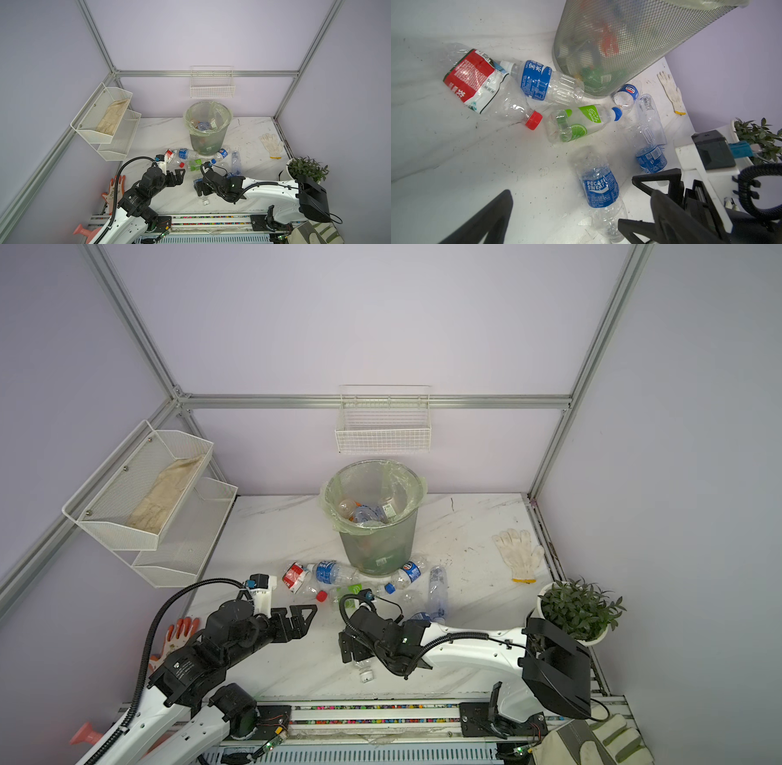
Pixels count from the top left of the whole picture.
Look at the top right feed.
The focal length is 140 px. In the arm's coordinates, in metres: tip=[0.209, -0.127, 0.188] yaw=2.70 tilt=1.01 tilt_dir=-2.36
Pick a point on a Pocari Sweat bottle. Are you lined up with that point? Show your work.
Pocari Sweat bottle: at (600, 190)
Spot straight below the gripper: (531, 196)
Error right in the image ≈ 0.102 m
Error up in the image ≈ 0.006 m
Image right, in the arm's axes = (cos(yaw), sin(yaw)) = (cos(2.70), sin(2.70)) = (-0.904, 0.427)
Image up, in the arm's axes = (-sin(yaw), cos(yaw)) = (-0.427, -0.904)
Move = error right * image right + error up * image up = 0.102 * (-0.904, 0.427) + 0.006 * (-0.427, -0.904) = (-0.095, 0.038) m
New position = tip + move = (0.209, -0.127) + (-0.095, 0.038) = (0.114, -0.089) m
Distance to move = sqrt((-0.095)^2 + 0.038^2) = 0.102 m
Lined up (within 0.02 m)? 0.102 >= 0.02, so no
